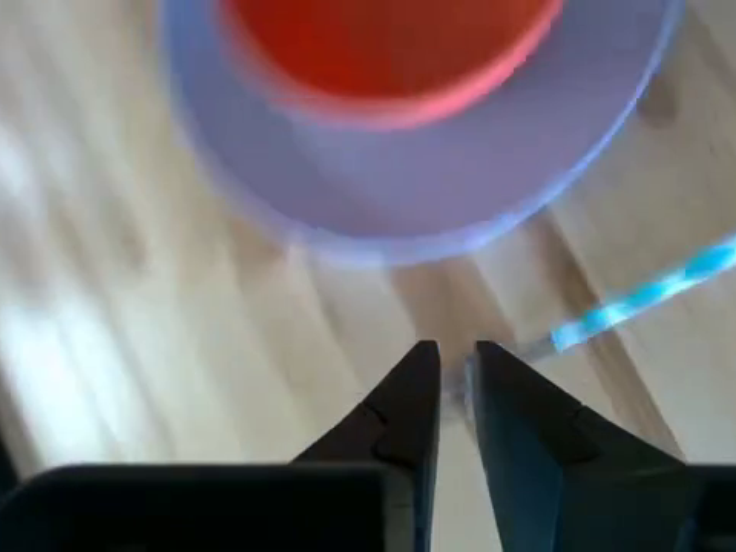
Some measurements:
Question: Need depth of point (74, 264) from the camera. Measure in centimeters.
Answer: Approximately 35.0 centimeters.

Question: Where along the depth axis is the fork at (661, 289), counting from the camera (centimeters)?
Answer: Around 21.2 centimeters.

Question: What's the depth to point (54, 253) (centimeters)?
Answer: Estimated at 35.7 centimeters.

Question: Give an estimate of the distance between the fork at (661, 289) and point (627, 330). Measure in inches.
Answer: ~0.9 inches

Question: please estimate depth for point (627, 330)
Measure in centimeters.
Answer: 21.8 centimeters from the camera.

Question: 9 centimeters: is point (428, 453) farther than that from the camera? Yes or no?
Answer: No

